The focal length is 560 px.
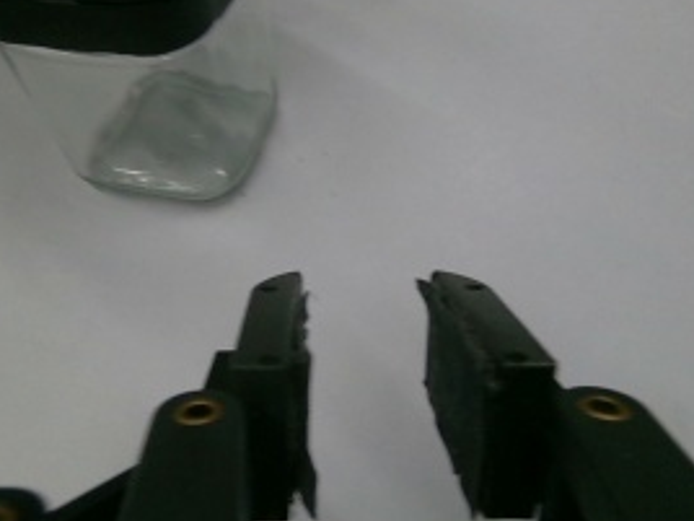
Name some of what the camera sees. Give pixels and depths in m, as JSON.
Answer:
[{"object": "jar", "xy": [164, 117], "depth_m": 0.228}]

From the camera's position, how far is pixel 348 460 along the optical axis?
0.158 m

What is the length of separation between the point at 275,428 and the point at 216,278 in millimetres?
126

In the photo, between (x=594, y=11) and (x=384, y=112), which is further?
(x=594, y=11)

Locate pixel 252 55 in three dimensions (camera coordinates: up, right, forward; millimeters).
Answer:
(93, -43, 257)

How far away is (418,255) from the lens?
0.644ft

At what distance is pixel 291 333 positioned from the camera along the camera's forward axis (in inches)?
3.26

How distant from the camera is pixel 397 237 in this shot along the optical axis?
200 mm

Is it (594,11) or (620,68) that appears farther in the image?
(594,11)

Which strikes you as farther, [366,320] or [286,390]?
[366,320]

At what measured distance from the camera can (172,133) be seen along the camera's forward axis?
224 mm

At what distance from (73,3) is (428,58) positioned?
0.509 ft

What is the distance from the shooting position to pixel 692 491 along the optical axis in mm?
57

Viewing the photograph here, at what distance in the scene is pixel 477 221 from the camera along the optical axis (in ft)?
0.667

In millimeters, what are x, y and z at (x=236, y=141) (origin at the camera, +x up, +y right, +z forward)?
(47, -44, 224)

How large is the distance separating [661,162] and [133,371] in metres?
0.203

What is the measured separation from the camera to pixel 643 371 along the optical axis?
0.562 ft

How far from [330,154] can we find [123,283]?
0.303 ft
